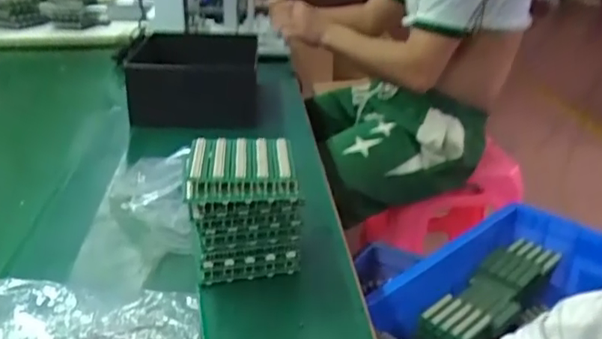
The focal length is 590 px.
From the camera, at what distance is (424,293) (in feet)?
3.290

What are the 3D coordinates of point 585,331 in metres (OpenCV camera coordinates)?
(0.145, 0.082, 0.304)

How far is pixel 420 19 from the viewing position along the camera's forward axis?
136.6 centimetres

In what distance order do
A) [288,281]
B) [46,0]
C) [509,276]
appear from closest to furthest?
[288,281] < [509,276] < [46,0]

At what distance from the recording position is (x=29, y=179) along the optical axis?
59.59 inches

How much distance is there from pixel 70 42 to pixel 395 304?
43.53 inches

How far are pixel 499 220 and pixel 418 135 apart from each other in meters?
0.262

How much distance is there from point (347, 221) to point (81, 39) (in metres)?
0.816

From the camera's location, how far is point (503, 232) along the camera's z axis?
1.131m

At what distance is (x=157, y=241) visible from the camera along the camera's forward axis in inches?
22.50

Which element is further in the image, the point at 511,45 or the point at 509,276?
the point at 511,45

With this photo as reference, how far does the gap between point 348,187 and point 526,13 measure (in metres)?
0.747

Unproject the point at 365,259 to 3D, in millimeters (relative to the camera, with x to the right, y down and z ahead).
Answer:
(136, 190, 1266)

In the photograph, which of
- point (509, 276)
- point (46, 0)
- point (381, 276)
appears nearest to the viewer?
point (509, 276)

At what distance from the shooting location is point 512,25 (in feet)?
4.965

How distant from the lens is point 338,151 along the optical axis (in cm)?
128.4

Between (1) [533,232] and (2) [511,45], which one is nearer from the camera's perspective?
(1) [533,232]

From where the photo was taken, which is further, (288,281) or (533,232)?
(533,232)

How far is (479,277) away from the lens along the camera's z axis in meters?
1.036

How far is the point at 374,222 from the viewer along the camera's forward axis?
5.078 ft

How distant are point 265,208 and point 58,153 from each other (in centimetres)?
110.0

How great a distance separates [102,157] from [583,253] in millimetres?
913

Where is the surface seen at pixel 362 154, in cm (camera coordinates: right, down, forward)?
(13.4, -3.2, 128.8)
